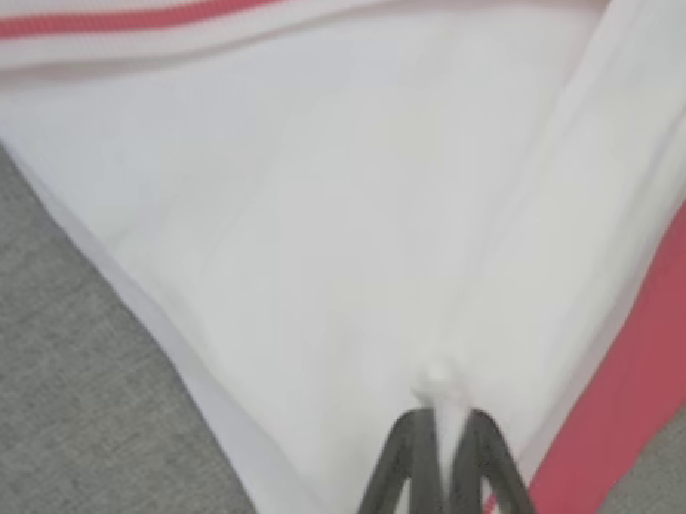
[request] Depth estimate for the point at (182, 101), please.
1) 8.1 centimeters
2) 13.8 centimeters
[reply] 2) 13.8 centimeters
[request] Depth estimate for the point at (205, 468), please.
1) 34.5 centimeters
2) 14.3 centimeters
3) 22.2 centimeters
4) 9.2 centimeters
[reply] 2) 14.3 centimeters
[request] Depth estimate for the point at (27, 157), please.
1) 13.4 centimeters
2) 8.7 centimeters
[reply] 1) 13.4 centimeters
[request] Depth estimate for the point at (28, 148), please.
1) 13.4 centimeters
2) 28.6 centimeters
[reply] 1) 13.4 centimeters
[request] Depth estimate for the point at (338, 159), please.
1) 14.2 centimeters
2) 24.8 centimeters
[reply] 1) 14.2 centimeters
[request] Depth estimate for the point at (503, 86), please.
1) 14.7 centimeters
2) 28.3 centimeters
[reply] 1) 14.7 centimeters
